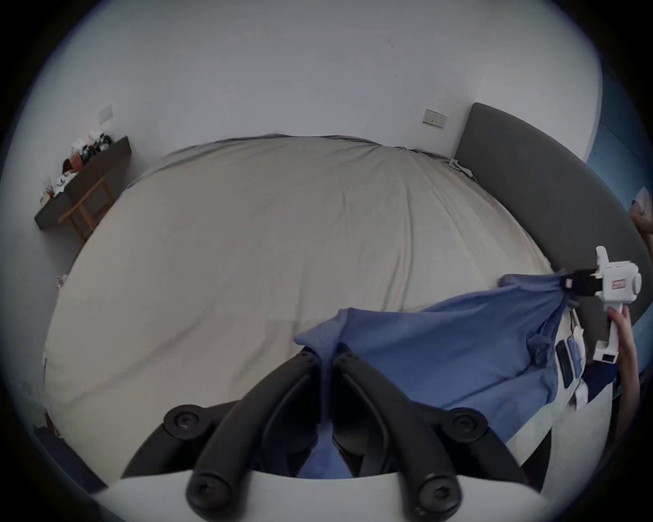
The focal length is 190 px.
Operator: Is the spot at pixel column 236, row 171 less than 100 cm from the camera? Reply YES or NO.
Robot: YES.
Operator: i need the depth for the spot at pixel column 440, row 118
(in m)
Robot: 0.875 m.
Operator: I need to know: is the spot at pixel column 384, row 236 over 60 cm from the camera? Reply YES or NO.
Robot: NO.
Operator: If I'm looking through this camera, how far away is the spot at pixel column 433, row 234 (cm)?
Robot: 47.6 cm.
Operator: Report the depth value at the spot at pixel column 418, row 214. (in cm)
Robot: 52.7 cm.
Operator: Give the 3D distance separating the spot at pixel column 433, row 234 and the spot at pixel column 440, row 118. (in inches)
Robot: 40.8 in.
